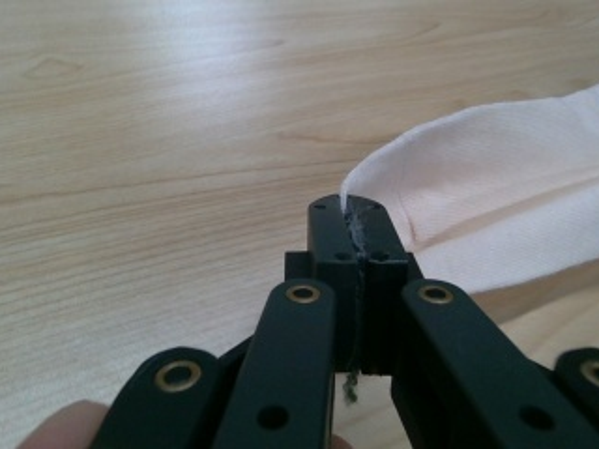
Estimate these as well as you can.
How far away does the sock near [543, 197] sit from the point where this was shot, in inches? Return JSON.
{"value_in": 6.3}
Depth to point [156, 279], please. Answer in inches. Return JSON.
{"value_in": 5.0}
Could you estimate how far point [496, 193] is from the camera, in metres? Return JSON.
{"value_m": 0.157}
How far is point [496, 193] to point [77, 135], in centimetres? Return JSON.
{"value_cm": 16.0}
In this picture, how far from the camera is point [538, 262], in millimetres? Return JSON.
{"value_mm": 144}
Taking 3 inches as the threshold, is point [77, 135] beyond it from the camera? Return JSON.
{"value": true}
